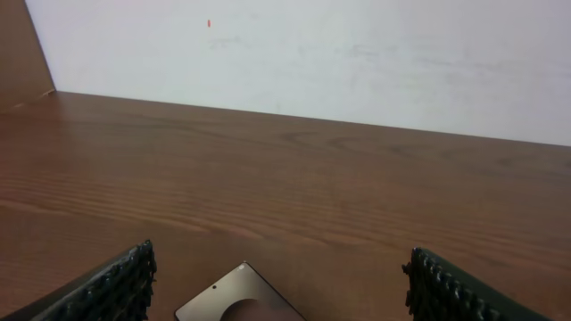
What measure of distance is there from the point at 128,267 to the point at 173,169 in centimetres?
35.8

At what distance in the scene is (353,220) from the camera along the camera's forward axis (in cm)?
35.9

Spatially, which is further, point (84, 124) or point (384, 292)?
point (84, 124)

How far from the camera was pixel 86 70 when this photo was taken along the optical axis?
1.959 ft

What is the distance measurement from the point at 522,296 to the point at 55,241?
47.3 cm

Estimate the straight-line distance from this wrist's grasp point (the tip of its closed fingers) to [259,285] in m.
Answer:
0.184

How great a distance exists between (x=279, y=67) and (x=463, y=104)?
381 mm

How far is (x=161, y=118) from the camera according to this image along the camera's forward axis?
1.831 feet

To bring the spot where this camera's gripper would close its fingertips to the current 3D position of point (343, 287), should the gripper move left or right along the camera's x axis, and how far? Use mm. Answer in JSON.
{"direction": "right", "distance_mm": 54}

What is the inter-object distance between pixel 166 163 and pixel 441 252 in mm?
382

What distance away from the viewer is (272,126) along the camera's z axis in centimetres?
57.0

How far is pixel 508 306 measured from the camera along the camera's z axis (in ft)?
0.192

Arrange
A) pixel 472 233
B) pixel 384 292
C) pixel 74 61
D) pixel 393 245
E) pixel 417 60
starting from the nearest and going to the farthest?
pixel 384 292, pixel 393 245, pixel 472 233, pixel 417 60, pixel 74 61

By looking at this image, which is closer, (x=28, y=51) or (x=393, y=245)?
(x=393, y=245)

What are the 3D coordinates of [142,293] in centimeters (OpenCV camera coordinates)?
(-4.4, 4.0, 8.6)

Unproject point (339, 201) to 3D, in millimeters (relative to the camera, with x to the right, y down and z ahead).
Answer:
(69, 55, 388)

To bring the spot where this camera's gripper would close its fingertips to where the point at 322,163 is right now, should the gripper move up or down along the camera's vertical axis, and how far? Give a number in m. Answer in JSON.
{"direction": "up", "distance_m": 0.029}

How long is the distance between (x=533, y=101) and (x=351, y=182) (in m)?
0.451

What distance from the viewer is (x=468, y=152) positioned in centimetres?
54.5

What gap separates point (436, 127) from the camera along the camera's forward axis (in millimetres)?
615

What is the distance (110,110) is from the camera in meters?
0.569

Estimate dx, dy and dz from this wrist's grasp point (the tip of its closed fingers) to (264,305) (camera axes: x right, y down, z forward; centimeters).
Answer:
(-1.9, 9.1, 15.3)

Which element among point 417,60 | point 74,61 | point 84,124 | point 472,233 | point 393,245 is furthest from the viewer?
point 74,61

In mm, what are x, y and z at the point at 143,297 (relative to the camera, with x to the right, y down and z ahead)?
(-44, 41, 87)

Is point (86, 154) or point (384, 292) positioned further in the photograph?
point (86, 154)

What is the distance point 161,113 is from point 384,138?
1.452 ft

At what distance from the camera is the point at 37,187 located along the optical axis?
35.9 cm
